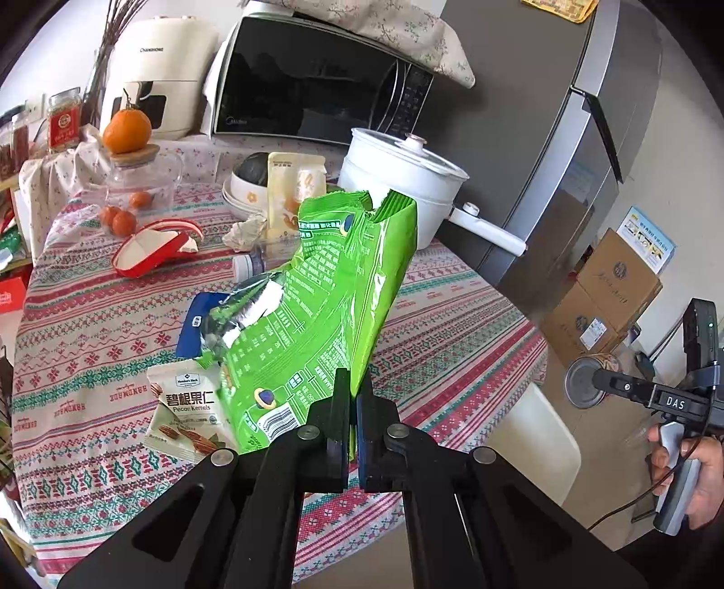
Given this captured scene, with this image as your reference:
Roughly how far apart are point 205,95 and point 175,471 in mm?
688

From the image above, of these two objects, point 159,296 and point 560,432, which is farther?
point 560,432

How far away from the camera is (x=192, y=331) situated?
228mm

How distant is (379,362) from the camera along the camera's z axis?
0.991ft

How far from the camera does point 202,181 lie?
47.4 centimetres

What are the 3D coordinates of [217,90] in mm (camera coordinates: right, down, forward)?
(-246, -387, 346)

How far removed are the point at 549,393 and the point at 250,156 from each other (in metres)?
1.163

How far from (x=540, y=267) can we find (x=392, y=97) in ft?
2.247

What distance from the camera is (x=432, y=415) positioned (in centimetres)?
27.0

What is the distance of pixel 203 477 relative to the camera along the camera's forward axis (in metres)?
0.050

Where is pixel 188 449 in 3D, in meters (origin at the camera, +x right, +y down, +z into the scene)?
(-0.119, 0.103, 0.156)

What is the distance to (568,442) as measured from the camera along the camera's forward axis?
356mm

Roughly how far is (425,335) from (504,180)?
0.493 metres

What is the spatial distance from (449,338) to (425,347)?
0.052m

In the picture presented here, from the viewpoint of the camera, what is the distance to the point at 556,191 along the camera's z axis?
1.531 ft

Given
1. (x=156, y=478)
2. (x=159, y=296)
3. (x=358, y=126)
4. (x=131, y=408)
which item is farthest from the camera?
(x=358, y=126)

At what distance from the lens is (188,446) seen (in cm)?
15.7

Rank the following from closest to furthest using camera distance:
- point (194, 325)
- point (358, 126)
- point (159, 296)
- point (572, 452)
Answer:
1. point (194, 325)
2. point (159, 296)
3. point (572, 452)
4. point (358, 126)

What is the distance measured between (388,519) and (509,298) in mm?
775

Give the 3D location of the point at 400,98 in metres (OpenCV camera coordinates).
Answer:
(0.104, -0.465, 0.495)

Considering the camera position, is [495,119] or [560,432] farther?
[495,119]

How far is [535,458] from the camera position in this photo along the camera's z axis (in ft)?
1.350

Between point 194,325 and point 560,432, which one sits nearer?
point 194,325
